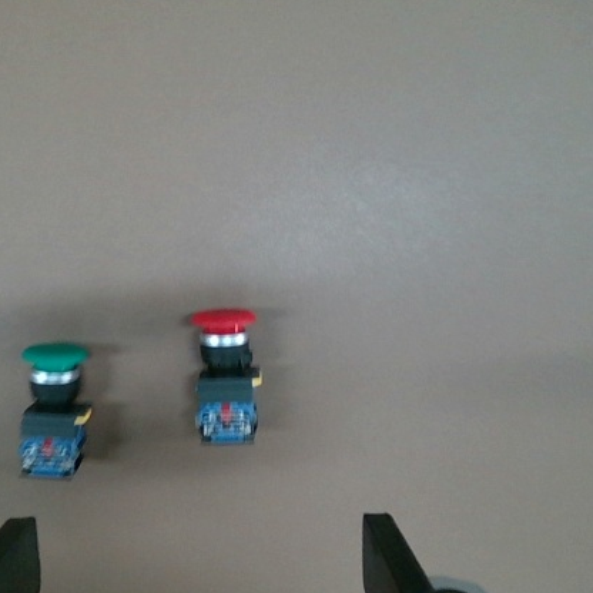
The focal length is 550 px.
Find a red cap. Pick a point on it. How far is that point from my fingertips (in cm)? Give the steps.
Where the fingertips would meet: at (200, 525), depth ~ 16.4 cm
Red cap: at (225, 321), depth ~ 32.5 cm
Ahead = object depth - fingertip depth = 32.5 - 16.4 = 16.1 cm
Right of the fingertips ~ 0.4 cm
Down from the fingertips ~ -6.2 cm
Distance = sqrt(ahead**2 + right**2 + down**2) = sqrt(16.1**2 + 0.4**2 + (-6.2)**2) = 17.3 cm
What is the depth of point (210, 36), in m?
0.332
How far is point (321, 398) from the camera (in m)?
0.358
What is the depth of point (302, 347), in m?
0.354
